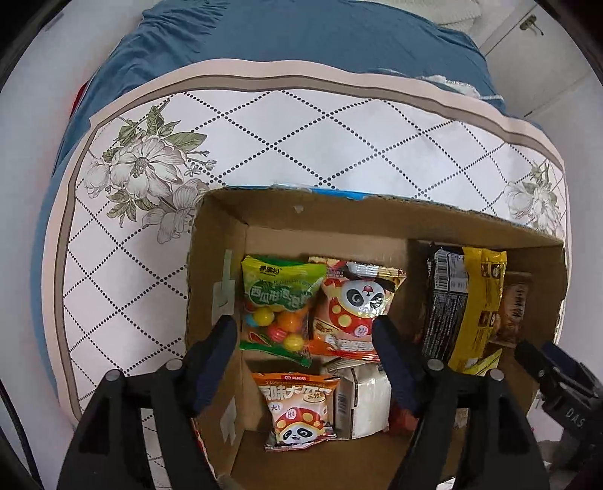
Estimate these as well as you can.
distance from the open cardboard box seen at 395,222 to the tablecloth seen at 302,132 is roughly 122 millimetres
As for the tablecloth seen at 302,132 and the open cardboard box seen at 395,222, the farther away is the tablecloth.
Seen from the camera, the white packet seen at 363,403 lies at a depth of 188 millimetres.
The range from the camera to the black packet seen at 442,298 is 189 millimetres.
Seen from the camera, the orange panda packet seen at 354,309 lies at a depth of 177 millimetres.
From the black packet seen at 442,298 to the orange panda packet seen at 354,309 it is 93 millimetres.
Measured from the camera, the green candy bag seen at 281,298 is 181 millimetres away.
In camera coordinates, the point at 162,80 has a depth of 172 millimetres.
